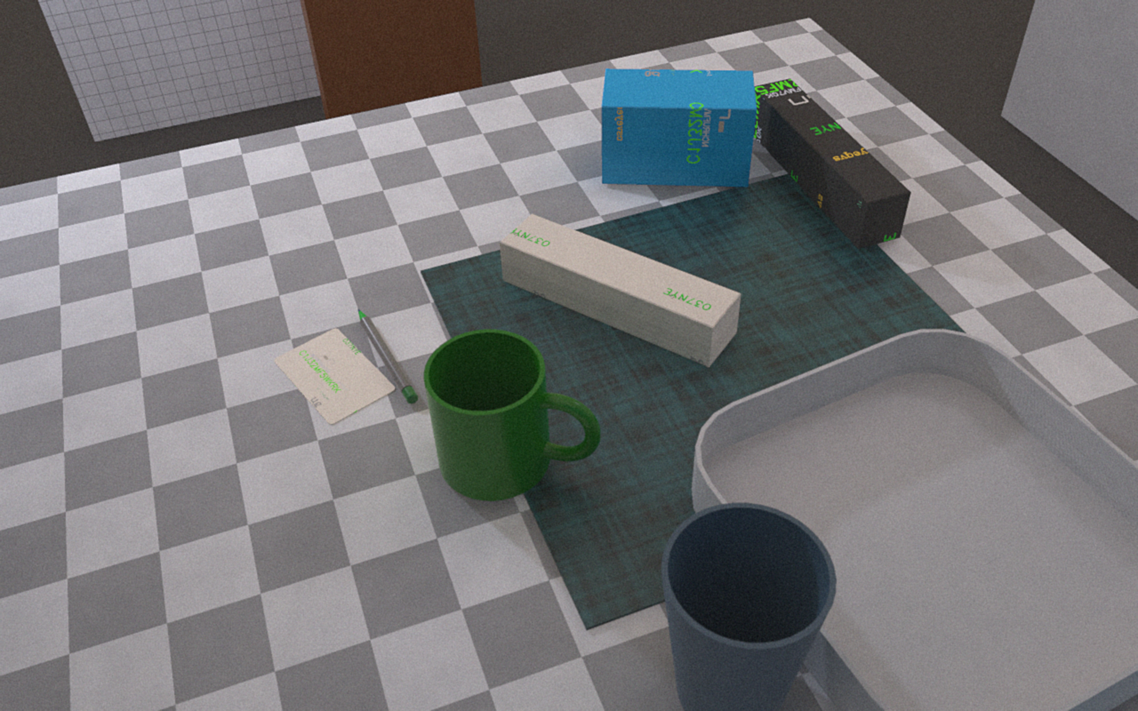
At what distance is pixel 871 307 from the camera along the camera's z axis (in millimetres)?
784

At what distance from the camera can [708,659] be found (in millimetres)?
483

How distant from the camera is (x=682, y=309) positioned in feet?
2.392

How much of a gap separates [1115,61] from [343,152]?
58.31 inches

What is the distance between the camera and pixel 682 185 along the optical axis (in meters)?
0.905

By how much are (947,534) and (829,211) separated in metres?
0.326

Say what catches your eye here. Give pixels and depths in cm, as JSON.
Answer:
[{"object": "card", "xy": [333, 376], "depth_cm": 75.0}, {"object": "cup", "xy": [746, 600], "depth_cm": 55.8}]

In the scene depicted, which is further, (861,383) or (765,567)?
(861,383)

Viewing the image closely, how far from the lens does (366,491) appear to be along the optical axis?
26.49 inches

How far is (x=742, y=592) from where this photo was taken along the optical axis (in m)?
0.555

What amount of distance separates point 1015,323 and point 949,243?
99 mm

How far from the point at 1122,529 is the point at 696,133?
1.449 feet

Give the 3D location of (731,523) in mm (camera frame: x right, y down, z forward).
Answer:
(82, 85, 524)

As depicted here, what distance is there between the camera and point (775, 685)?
0.498 m

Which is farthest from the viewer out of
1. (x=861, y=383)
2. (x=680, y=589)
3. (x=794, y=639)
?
(x=861, y=383)

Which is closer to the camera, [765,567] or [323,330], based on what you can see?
[765,567]

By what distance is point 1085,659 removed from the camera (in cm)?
56.7

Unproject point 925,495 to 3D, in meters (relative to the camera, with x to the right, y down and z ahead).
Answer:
(0.224, 0.088, 0.651)
